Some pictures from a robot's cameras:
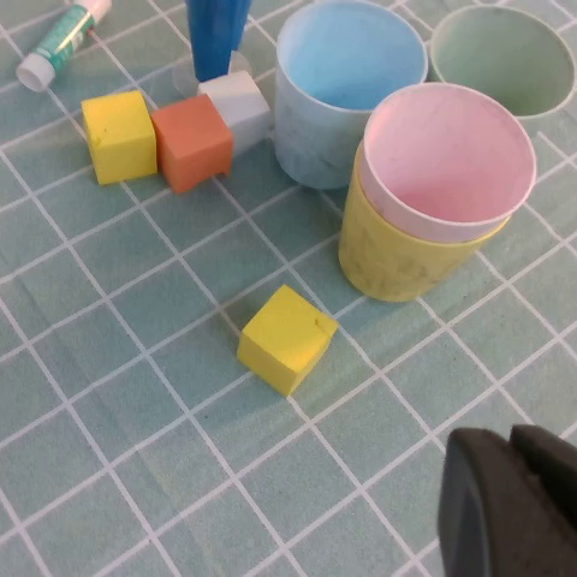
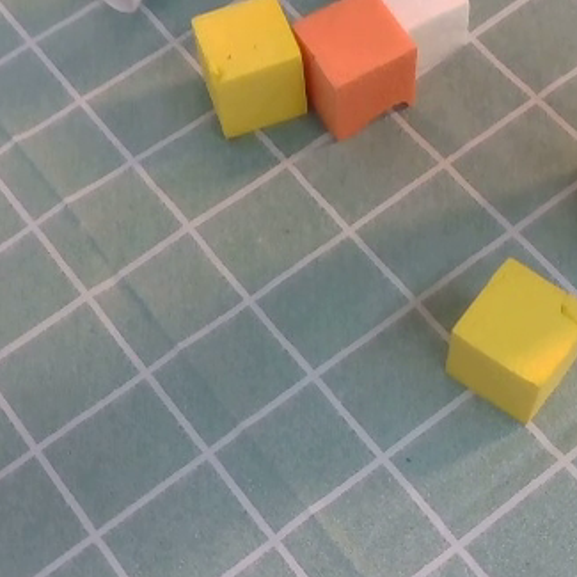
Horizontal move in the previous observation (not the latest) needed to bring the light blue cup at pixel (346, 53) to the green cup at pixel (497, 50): right.
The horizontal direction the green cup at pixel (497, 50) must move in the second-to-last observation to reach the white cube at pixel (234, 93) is left.
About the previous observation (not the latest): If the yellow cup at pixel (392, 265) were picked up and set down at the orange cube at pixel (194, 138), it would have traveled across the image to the left.
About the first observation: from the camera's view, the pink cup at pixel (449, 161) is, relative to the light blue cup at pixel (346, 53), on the right.
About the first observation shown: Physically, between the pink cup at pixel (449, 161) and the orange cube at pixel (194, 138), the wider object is the pink cup.
